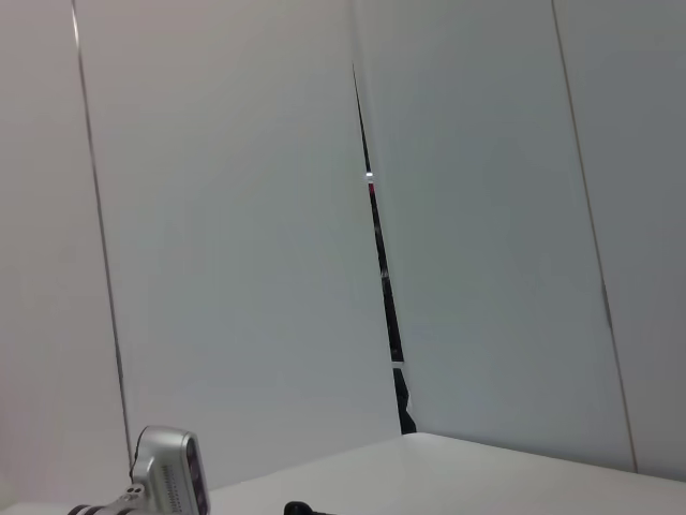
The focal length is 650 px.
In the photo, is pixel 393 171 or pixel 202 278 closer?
pixel 202 278

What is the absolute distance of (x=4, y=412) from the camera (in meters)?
0.757

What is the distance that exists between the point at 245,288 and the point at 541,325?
0.404 metres

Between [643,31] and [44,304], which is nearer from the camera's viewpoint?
[643,31]

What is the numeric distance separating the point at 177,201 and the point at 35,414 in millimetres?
315

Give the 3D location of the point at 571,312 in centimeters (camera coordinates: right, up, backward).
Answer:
(25.4, -6.2, -74.8)

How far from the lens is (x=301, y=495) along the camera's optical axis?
0.775m

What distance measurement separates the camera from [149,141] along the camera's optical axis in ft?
2.864

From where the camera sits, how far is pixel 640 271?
2.190ft

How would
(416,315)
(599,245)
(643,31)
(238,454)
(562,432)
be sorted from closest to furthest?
1. (643,31)
2. (599,245)
3. (562,432)
4. (238,454)
5. (416,315)

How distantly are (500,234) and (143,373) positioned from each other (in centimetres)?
49.2

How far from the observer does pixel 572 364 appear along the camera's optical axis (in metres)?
0.756

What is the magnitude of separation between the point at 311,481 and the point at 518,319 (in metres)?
0.333

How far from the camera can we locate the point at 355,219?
102.7 cm

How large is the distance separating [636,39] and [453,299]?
0.415 metres

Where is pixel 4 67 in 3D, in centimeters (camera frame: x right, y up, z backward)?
(-41.9, 23.3, -79.5)

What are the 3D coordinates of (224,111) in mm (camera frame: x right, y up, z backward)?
(-180, 212, -932)

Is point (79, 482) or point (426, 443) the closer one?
point (79, 482)

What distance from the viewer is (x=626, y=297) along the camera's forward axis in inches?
26.96

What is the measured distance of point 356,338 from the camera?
3.292 feet

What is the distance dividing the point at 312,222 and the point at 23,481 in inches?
19.80

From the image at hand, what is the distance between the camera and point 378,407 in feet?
3.315

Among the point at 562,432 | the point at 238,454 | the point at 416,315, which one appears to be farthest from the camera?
the point at 416,315
